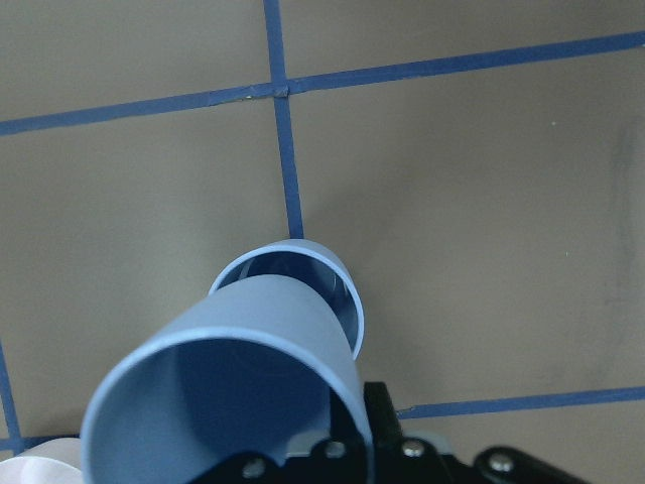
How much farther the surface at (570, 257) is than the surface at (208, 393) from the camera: 13 centimeters.
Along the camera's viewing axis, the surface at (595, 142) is 31 centimeters out.
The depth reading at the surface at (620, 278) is 32 centimeters.
